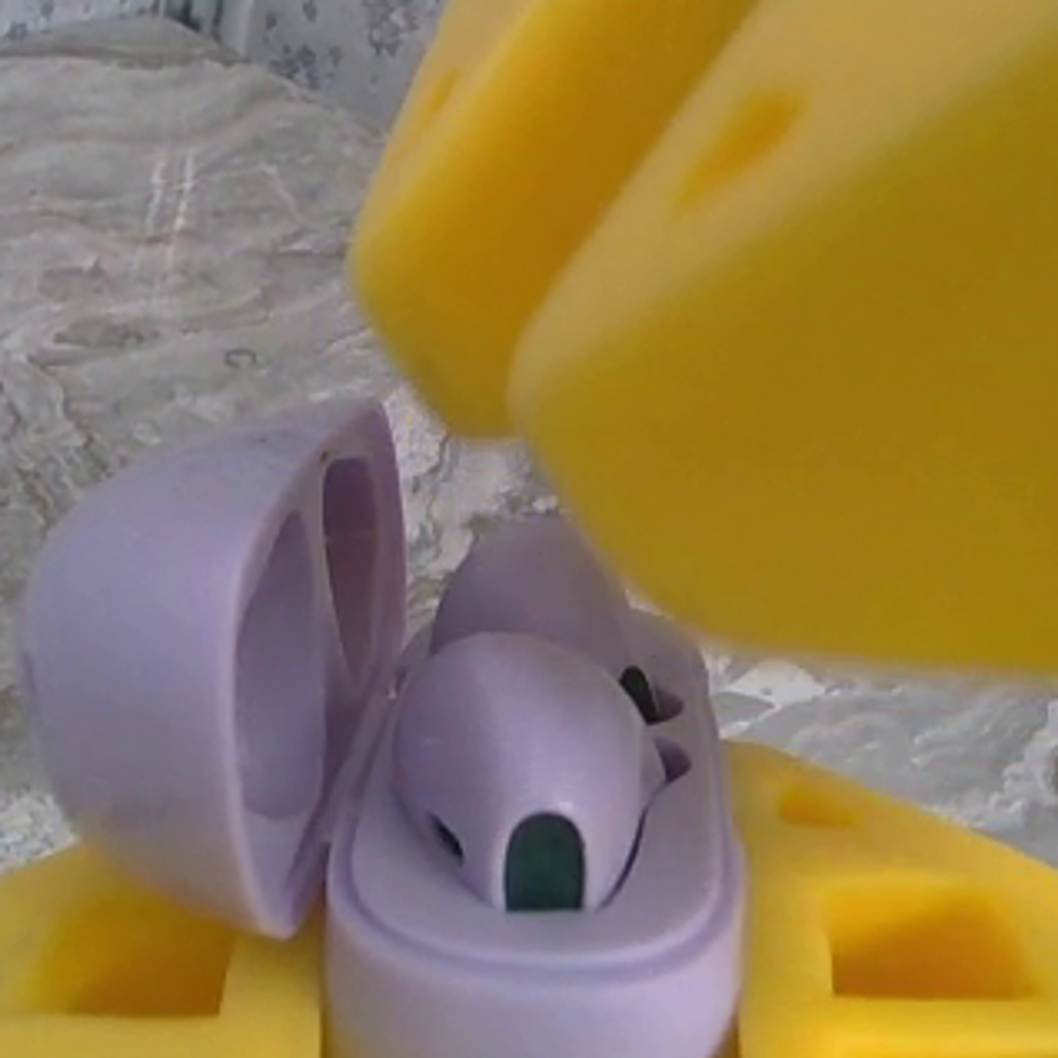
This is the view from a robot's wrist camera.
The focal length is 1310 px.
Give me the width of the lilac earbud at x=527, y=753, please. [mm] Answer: 13 mm
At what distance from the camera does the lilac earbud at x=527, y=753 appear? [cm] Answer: 6.0 cm
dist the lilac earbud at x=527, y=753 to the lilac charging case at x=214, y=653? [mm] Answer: 15 mm
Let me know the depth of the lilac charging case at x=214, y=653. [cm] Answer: 5.6 cm
